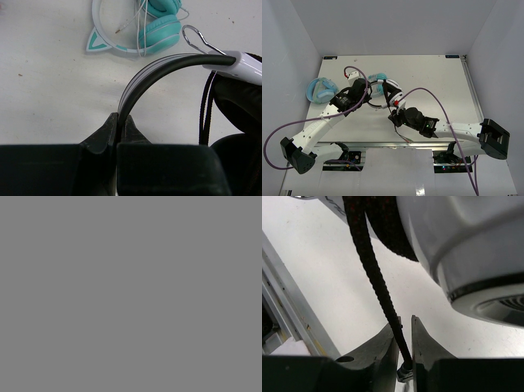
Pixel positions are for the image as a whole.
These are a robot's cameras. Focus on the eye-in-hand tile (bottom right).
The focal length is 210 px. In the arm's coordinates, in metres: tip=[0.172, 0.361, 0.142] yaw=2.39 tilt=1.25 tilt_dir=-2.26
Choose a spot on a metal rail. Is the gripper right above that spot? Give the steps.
Metal rail: at (270, 291)
Where the gripper would land: (427, 346)
Gap right in the image ≈ -0.261 m
Gap up in the image ≈ 0.093 m
Image right, in the arm's axes = (cos(yaw), sin(yaw)) = (cos(2.39), sin(2.39)) = (-0.731, 0.683)
Image up, in the arm's axes = (-sin(yaw), cos(yaw)) = (-0.683, -0.731)
Move = gap right · image right + gap up · image up = -0.261 · (-0.731, 0.683) + 0.093 · (-0.683, -0.731) = (0.127, -0.246) m
New position = tip + move = (0.172, 0.361) + (0.127, -0.246) = (0.299, 0.115) m
Length of the move = √(0.127² + (-0.246)²) = 0.277 m
Lined up (within 0.02 m)? 0.277 ≥ 0.02, so no
